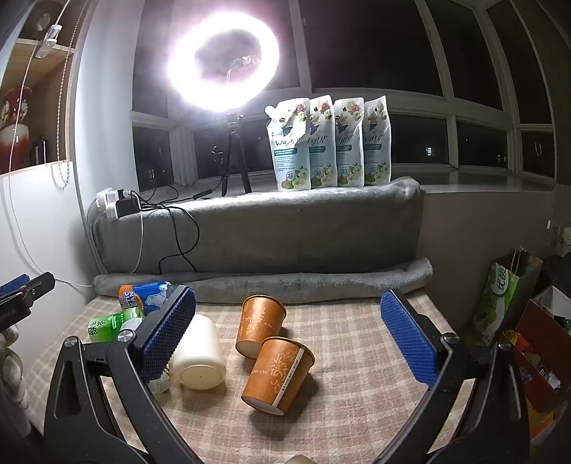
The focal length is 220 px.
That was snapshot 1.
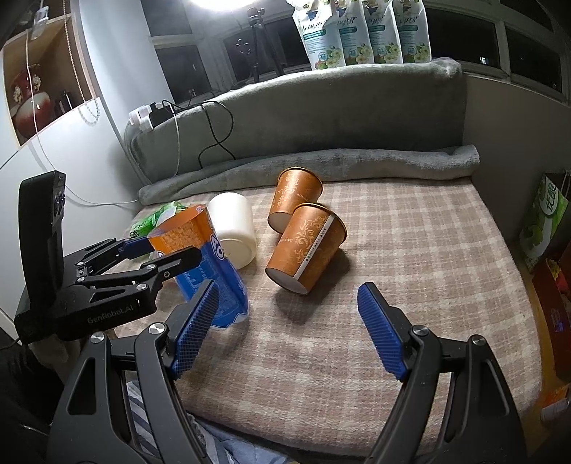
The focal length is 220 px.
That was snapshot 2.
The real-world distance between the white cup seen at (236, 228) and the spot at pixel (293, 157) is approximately 209 mm.
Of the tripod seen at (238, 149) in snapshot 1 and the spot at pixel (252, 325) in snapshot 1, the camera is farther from the tripod seen at (238, 149) in snapshot 1.
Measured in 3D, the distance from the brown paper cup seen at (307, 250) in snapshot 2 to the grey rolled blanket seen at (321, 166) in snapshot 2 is 220 mm.
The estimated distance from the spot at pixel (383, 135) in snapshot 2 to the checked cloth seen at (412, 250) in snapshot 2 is 229 mm.
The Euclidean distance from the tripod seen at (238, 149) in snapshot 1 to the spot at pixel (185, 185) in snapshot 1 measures 804 mm.
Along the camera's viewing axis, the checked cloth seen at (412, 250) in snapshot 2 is 243 mm out.
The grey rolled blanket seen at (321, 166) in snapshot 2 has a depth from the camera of 389 mm.
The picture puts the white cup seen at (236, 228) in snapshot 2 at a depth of 269 mm.
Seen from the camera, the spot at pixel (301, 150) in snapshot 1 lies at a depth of 482 mm.
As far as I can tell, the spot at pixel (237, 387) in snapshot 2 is 178 mm from the camera.
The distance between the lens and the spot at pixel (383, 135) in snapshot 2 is 354 mm.
